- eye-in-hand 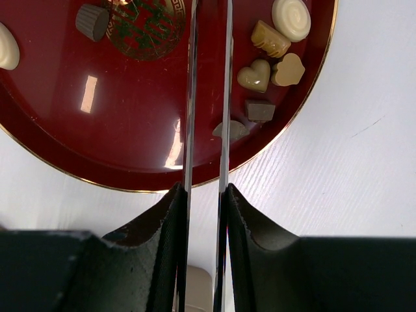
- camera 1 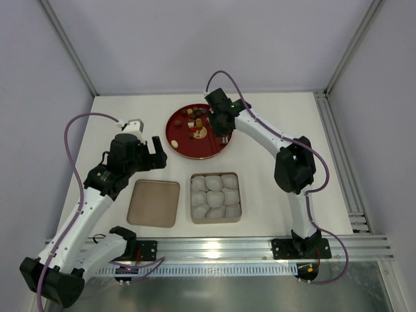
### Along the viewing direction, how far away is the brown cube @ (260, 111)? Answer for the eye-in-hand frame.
215 millimeters

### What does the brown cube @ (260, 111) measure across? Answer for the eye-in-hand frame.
23 millimeters

